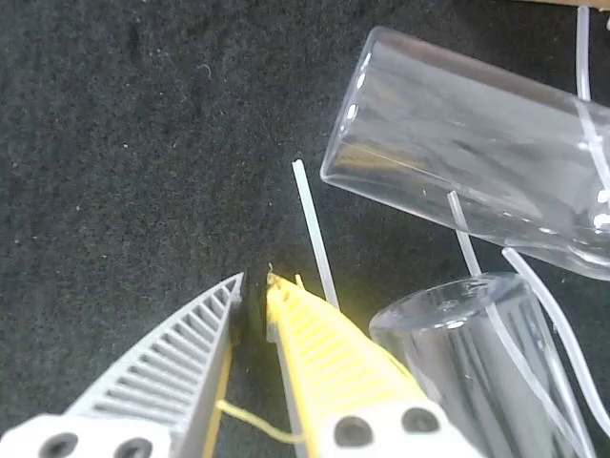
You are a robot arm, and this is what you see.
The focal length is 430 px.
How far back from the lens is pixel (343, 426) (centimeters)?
Its depth is about 7.3cm.

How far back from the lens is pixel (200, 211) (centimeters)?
Its depth is about 13.8cm.

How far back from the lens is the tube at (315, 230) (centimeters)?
Its depth is about 13.7cm.

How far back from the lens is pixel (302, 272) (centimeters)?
Its depth is about 13.6cm.

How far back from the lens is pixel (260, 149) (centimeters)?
Its depth is about 13.9cm.

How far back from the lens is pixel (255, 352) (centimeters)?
Its depth is about 13.4cm.

